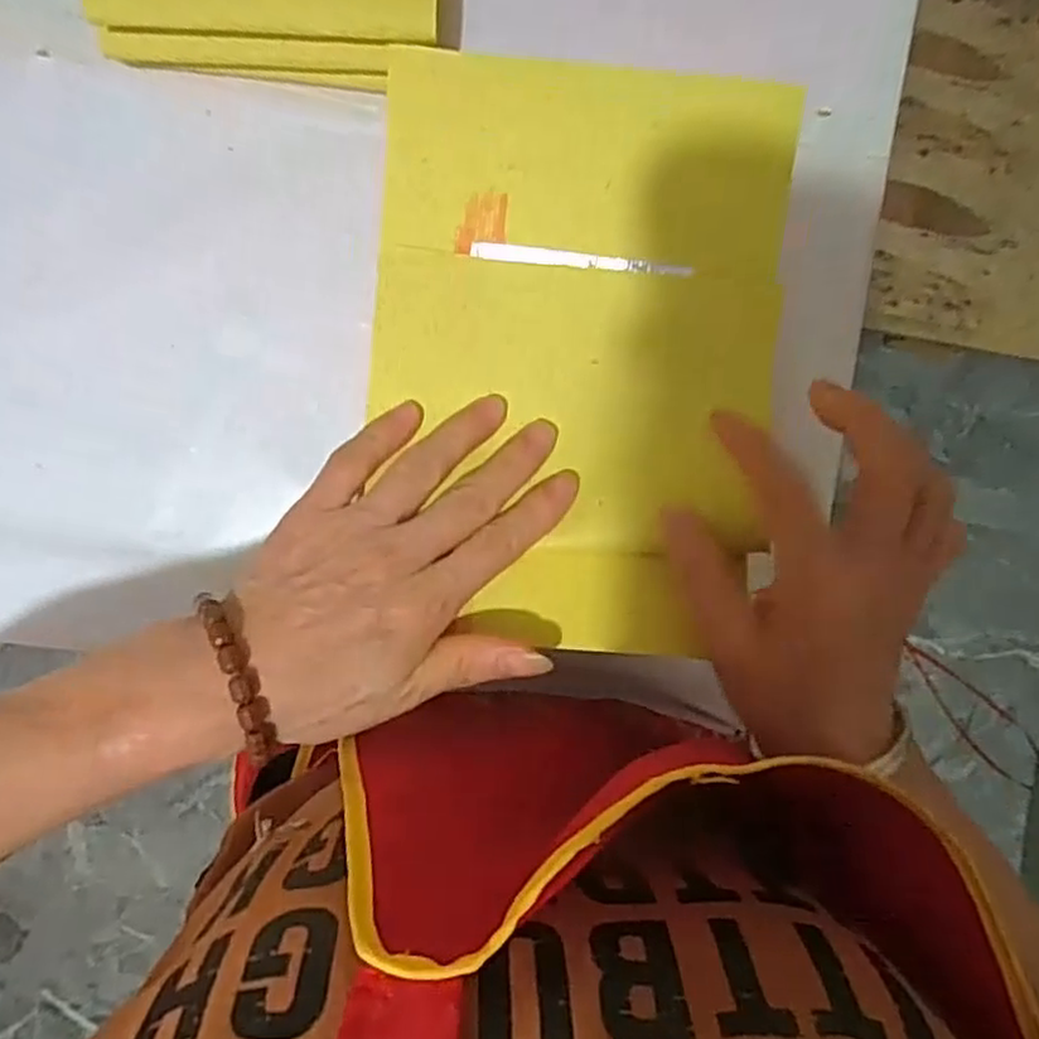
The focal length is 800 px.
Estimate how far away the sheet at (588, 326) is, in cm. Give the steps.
Opposite edges: (592, 64), (592, 652)
True span ≈ 22.9 cm
Span in the image = 652 - 64 = 588 px
Distance = focal length * true span / span in the image = 800 * 22.9 / 588 = 31.2 cm
